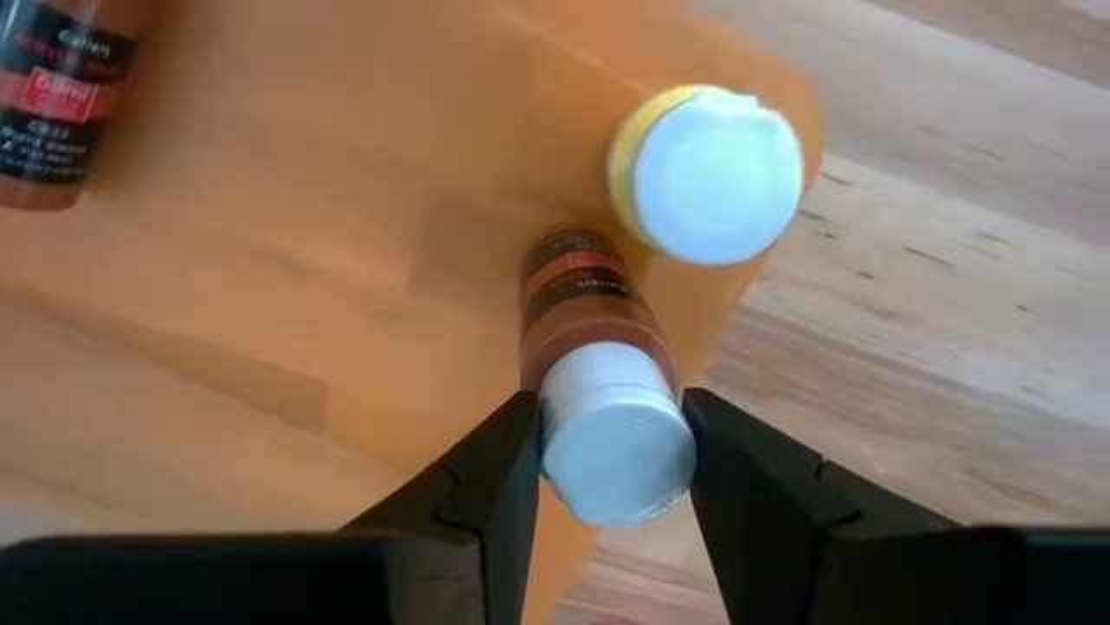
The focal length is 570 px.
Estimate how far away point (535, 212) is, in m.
0.193
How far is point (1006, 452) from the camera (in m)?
0.211
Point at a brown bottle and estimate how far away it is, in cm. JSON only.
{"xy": [590, 375], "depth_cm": 10.7}
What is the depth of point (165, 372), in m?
0.215
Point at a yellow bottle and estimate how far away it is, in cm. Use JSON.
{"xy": [705, 171], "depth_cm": 8.9}
